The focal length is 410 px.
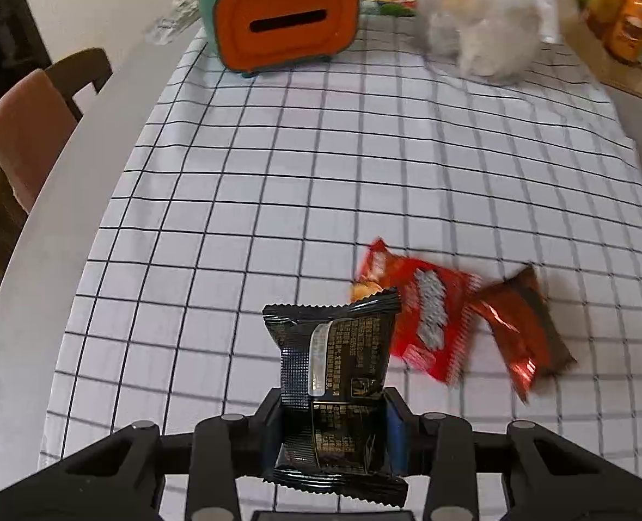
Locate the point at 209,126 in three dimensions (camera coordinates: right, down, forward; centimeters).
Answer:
(-13.1, -16.0, 45.5)

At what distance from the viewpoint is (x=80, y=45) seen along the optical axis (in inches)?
33.38

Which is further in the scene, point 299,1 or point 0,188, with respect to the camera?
point 0,188

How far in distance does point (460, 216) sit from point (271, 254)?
19.0 centimetres

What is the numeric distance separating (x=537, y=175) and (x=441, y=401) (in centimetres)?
29.6

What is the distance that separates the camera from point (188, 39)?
1.860 feet

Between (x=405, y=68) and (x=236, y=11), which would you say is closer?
(x=236, y=11)

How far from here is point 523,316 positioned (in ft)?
0.958

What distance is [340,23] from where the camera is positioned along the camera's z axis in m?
0.469

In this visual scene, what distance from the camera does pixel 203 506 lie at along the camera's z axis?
5.9cm

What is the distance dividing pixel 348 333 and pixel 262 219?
0.272 m

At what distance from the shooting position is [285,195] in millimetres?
402

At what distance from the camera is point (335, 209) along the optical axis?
1.290 feet

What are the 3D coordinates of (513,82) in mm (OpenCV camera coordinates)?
(284, -275, 524)

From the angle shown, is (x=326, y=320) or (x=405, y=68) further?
(x=405, y=68)

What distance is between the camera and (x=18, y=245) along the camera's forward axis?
37.5cm

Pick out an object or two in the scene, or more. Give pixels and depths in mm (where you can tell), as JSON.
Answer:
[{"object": "brown packet", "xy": [528, 328], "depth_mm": 287}, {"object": "black snack packet", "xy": [335, 368], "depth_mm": 126}, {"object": "clear bag", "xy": [487, 31]}, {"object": "red packet", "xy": [427, 314], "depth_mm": 309}, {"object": "tabletop", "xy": [283, 167], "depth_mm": 420}, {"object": "orange box", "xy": [286, 23], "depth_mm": 448}]

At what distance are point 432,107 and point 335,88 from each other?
12.5 centimetres
